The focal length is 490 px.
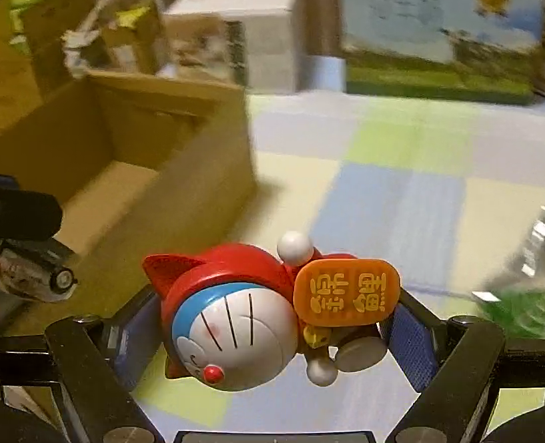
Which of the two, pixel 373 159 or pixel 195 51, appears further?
pixel 195 51

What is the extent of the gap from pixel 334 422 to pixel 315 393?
3.0 centimetres

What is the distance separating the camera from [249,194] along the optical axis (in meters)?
0.542

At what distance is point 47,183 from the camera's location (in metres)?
0.527

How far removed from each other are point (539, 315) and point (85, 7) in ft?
4.800

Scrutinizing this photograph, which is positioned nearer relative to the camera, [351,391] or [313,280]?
[313,280]

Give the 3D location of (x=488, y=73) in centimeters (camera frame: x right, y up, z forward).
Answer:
(30.1, 20.0, 62.3)

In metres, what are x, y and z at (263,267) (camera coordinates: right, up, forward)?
(-0.002, -0.012, 0.129)

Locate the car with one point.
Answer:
(29, 265)

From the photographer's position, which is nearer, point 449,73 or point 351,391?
point 351,391

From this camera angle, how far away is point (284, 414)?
0.353 m

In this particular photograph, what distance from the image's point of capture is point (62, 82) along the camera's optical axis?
127.4 centimetres

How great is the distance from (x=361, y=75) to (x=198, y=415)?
0.510m

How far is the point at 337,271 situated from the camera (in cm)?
12.4

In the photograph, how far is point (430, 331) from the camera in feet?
0.337

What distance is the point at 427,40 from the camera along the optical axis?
0.615 metres

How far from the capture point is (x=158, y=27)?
1.249m

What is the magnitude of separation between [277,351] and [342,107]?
1.953ft
